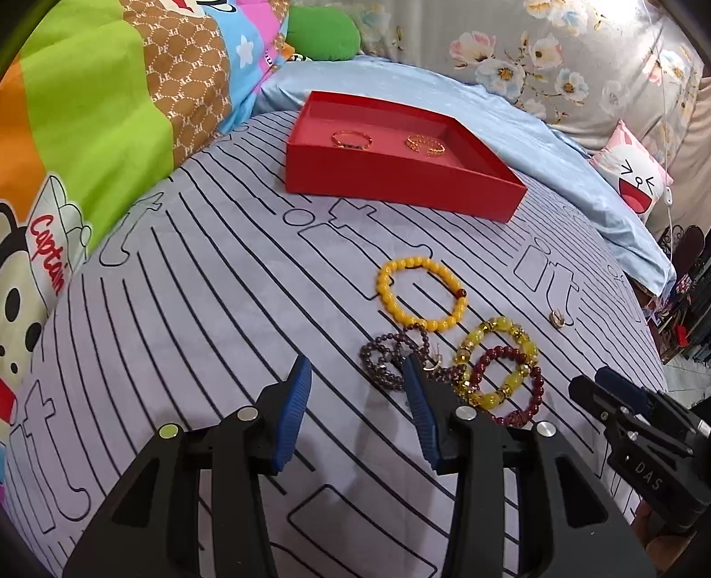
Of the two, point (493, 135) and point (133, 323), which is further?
point (493, 135)

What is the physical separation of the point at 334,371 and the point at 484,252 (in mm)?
173

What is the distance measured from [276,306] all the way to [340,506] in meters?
0.117

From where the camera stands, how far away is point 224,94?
0.948ft

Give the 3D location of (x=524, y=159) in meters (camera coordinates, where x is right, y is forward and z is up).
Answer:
(0.314, 0.404, 0.242)

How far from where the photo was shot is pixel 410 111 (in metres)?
0.375

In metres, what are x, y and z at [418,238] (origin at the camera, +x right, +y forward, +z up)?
(0.052, 0.223, 0.042)

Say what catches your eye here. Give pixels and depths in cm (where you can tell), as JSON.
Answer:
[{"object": "purple bead bracelet", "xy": [387, 356]}, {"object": "dark red bead bracelet", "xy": [513, 392]}, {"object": "yellow bead bracelet", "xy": [422, 293]}, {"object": "white cat-face cushion", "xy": [634, 176]}, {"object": "small gold ring", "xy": [556, 318]}, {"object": "red tray", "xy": [401, 176], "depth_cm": 22.5}]

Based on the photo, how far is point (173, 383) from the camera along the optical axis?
0.391 ft

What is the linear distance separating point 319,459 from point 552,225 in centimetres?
39.2

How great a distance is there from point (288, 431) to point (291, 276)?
0.376ft

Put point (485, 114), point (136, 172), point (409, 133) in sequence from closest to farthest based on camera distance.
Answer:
1. point (136, 172)
2. point (409, 133)
3. point (485, 114)

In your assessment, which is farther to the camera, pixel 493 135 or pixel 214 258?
pixel 493 135

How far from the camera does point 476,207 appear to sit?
10.02 inches

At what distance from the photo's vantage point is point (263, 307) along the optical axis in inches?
6.25

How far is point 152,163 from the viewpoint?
20.6 centimetres

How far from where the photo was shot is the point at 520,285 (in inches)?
8.40

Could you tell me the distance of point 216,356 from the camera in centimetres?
13.5
